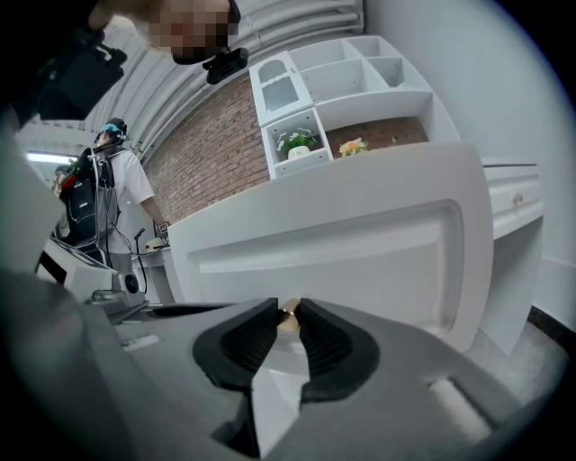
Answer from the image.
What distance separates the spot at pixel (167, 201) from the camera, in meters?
About 1.403 meters.
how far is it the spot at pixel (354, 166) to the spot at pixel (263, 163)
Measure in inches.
About 40.3 inches.
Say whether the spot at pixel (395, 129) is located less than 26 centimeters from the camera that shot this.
No.
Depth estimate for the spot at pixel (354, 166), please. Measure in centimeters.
About 8.1 centimeters.
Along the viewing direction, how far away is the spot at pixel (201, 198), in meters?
About 1.184 meters.
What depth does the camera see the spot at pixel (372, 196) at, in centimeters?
About 7.8 centimeters.
